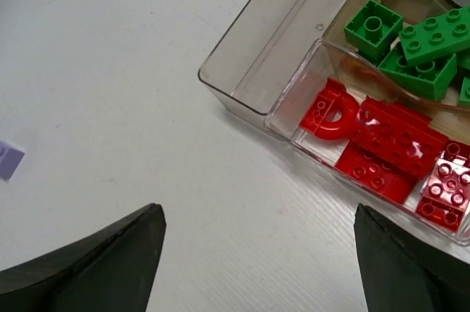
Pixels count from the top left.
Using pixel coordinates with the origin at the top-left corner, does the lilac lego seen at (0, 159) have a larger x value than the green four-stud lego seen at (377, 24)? no
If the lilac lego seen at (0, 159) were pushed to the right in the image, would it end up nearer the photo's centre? yes
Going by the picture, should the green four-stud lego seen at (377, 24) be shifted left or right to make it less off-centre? left
